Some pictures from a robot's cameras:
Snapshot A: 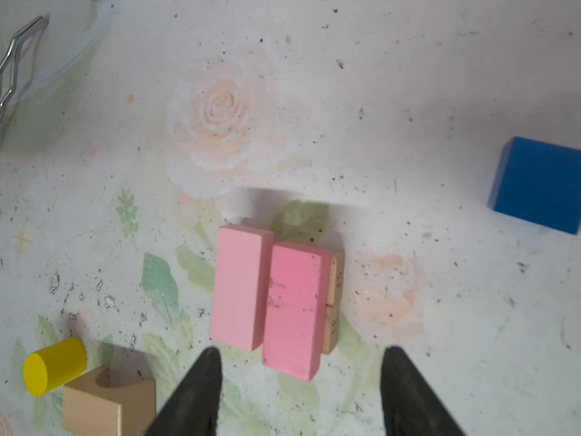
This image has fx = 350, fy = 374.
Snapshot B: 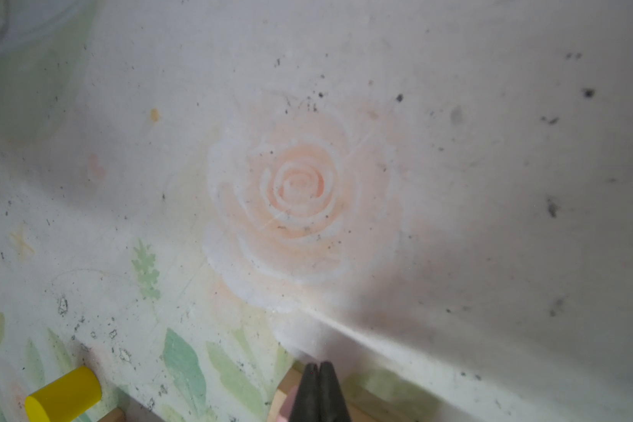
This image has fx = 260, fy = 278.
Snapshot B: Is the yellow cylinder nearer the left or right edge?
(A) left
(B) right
(A)
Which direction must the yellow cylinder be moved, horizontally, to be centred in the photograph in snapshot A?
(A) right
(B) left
(A)
